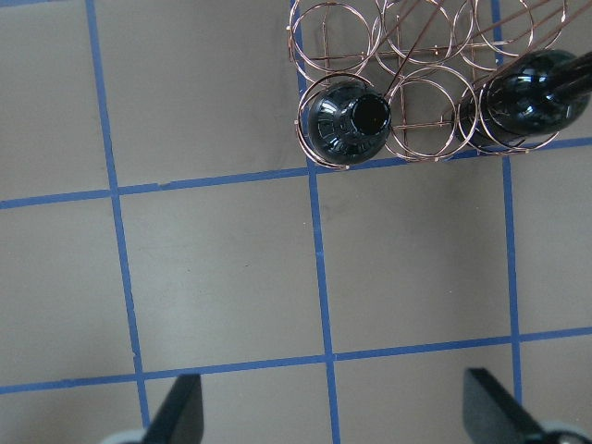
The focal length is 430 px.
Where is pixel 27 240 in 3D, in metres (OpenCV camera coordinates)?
(-0.345, 0.026, 0.535)

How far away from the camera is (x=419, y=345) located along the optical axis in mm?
548

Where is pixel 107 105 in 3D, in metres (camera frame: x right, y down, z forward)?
(-0.236, -0.138, 0.519)

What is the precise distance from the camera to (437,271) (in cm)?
53.8

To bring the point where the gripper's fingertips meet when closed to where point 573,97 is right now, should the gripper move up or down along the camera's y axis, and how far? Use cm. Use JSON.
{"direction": "up", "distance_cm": 14.8}

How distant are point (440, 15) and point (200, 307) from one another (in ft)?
1.517

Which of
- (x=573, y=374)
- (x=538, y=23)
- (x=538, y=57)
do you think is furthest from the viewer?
(x=573, y=374)

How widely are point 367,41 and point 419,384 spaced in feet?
1.429

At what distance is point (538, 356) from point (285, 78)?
47.7cm

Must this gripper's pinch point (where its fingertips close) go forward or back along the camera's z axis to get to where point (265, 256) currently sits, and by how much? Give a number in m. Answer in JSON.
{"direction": "forward", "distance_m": 0.377}

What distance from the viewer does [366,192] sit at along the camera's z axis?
52.9 cm

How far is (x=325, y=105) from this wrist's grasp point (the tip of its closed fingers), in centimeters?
25.3

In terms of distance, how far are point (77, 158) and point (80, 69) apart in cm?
10.7

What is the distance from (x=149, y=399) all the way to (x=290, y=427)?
0.619ft

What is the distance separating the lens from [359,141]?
0.337 meters

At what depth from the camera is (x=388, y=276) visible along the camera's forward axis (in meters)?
0.539

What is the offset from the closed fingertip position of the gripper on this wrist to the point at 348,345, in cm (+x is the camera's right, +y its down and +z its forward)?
(4.9, 10.2, 38.9)

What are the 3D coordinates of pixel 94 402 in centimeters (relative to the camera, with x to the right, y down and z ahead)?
(-27.1, 24.1, 55.7)

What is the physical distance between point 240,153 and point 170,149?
0.085 metres

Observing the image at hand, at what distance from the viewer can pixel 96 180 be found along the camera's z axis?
1.731ft

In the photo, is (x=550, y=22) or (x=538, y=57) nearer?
(x=538, y=57)

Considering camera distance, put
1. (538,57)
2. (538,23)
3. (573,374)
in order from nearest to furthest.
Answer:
(538,57) < (538,23) < (573,374)

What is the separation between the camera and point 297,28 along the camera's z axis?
0.511 metres

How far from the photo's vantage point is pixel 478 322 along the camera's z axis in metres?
0.545

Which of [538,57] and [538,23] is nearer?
[538,57]

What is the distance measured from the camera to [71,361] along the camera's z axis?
551 millimetres

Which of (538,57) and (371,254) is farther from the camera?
(371,254)
